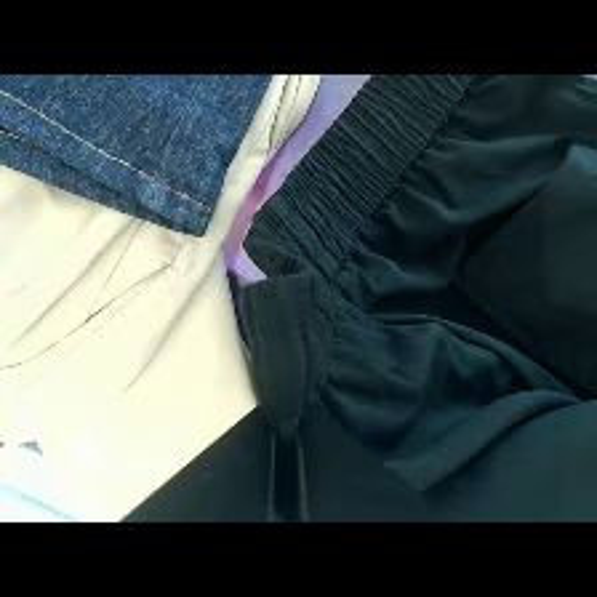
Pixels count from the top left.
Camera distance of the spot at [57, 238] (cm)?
30.9
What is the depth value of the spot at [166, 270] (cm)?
32.2
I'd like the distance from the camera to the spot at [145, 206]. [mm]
314
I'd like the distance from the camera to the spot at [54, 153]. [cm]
29.8
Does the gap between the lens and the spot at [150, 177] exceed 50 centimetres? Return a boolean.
false
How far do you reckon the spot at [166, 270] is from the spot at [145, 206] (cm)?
3.3
